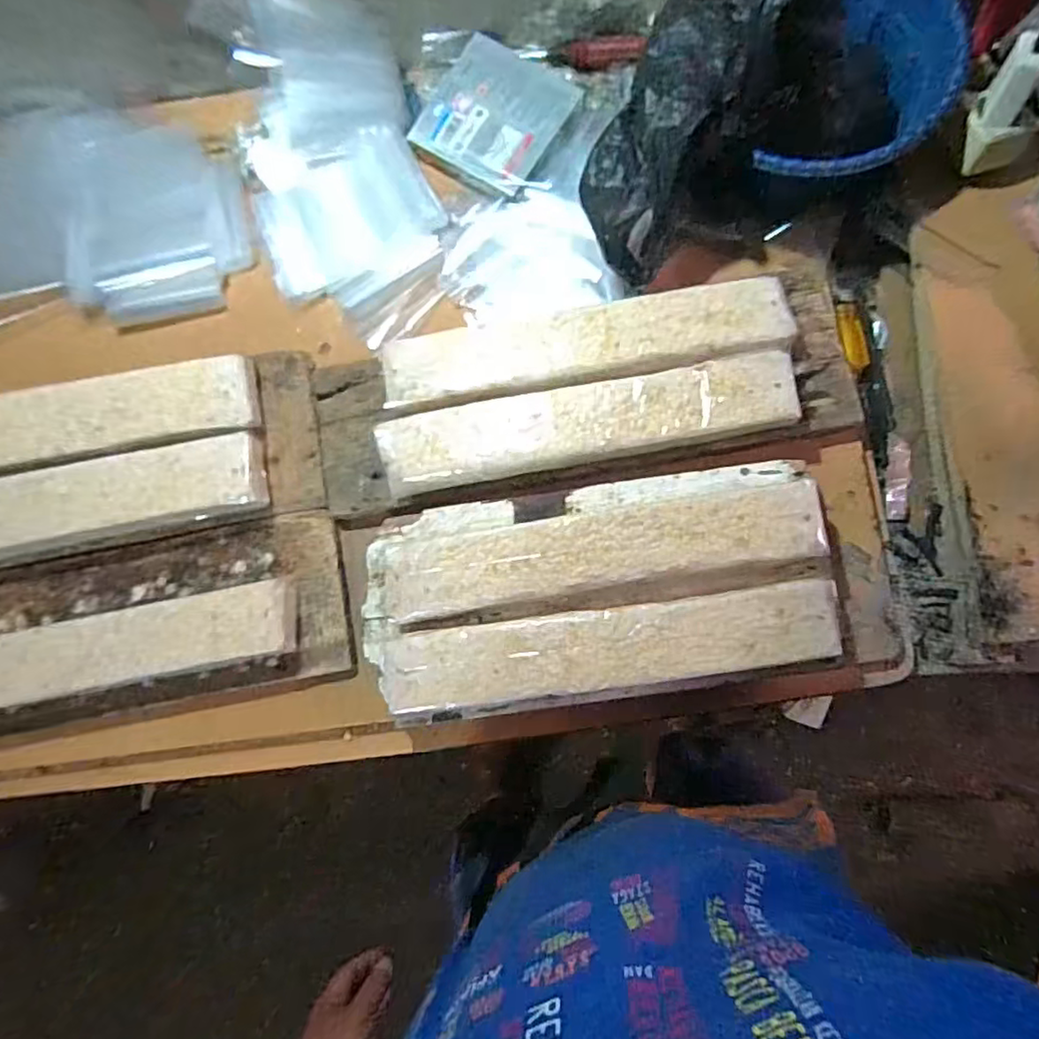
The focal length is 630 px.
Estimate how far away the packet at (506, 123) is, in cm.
64.3
